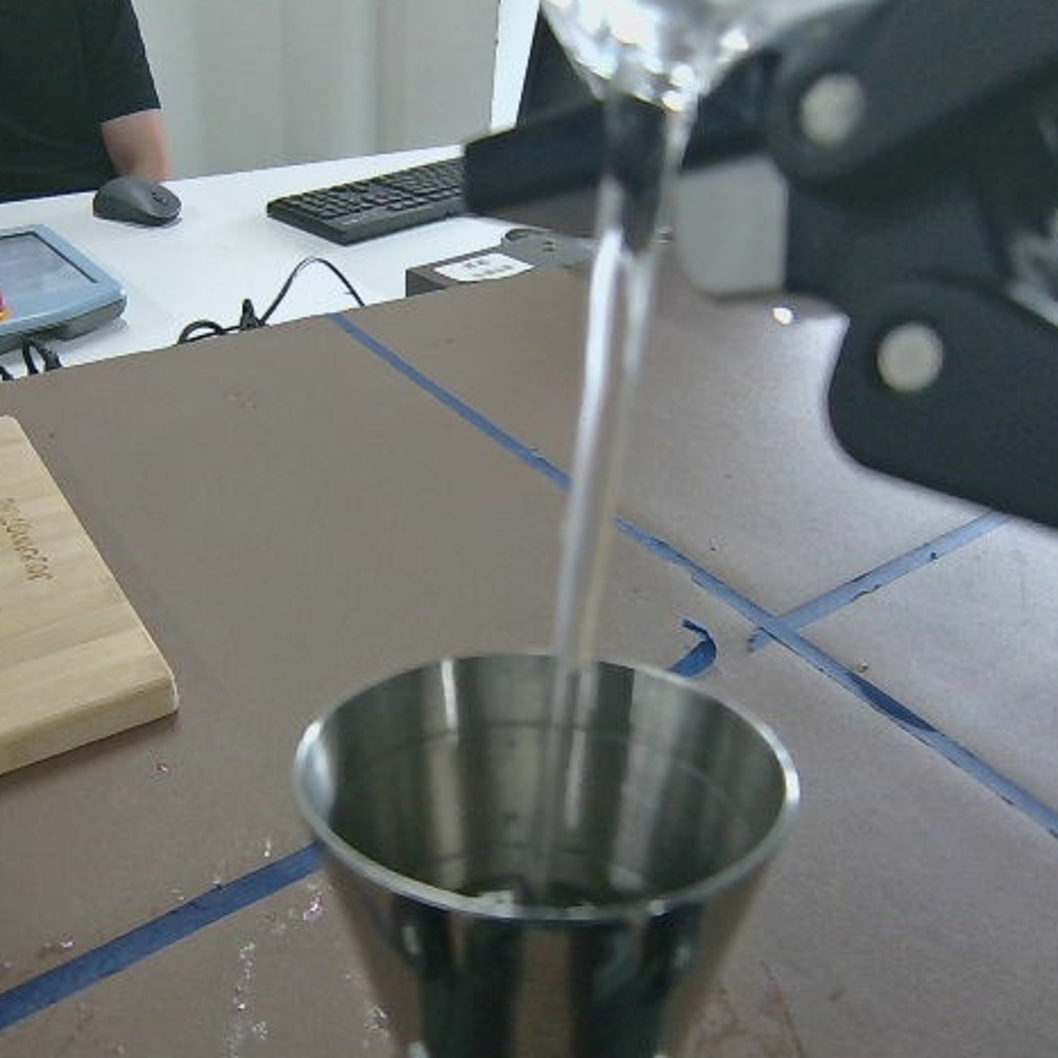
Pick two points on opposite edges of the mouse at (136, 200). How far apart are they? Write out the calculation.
Real span ≈ 9.3 cm
Opposite edges: (96, 193), (179, 208)
Span in pixels = √((179 − 96)² + (208 − 193)²) = 84 px
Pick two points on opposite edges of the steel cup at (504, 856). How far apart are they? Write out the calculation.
Real span ≈ 7.6 cm
Opposite edges: (327, 856), (773, 856)
Span in pixels = 773 − 327 = 446 px
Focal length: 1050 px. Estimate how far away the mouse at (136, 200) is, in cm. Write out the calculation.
Depth = focal length × real span ÷ span in pixels = 1050 × 9.3 ÷ 84 = 116.2 cm
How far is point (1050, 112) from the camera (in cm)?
11.3
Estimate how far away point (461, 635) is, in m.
0.444
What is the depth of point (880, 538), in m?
0.523
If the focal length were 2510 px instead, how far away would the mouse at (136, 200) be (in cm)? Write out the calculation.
Depth = focal length × real span ÷ span in pixels = 2510 × 9.3 ÷ 84 = 277.9 cm
